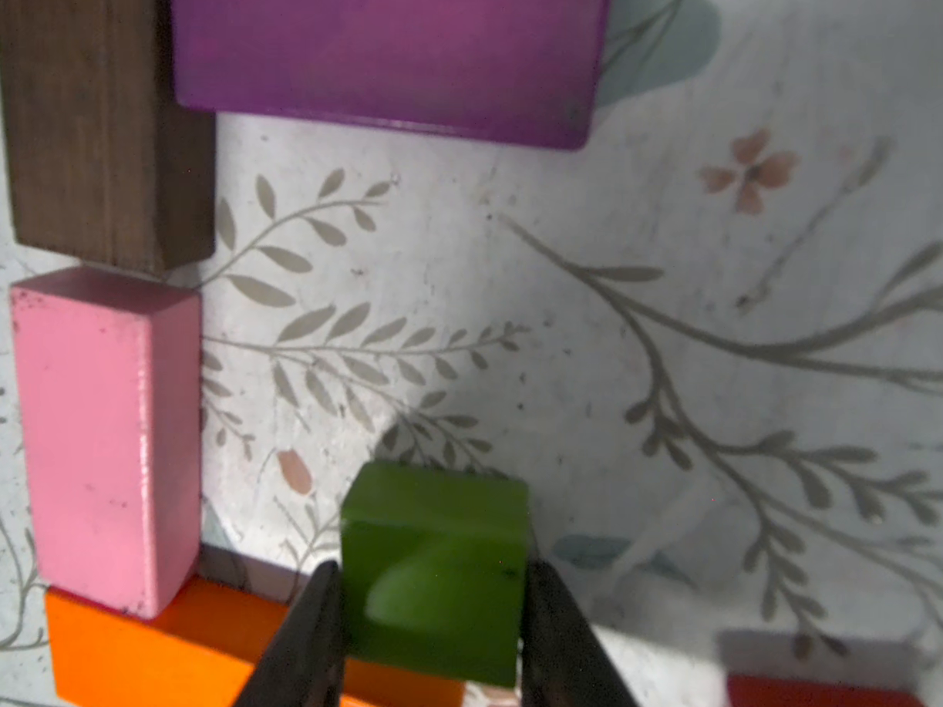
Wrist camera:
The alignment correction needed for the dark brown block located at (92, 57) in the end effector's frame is 5.2 centimetres to the left and 8.3 centimetres up.
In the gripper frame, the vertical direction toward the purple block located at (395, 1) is up.
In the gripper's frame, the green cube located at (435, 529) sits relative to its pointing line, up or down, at 2.1 centimetres up.
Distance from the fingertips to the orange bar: 5.9 centimetres.
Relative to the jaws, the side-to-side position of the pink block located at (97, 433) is 6.3 centimetres to the left.
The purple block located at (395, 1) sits 9.0 centimetres from the gripper's fingertips.
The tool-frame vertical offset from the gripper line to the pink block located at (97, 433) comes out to 2.4 centimetres up.
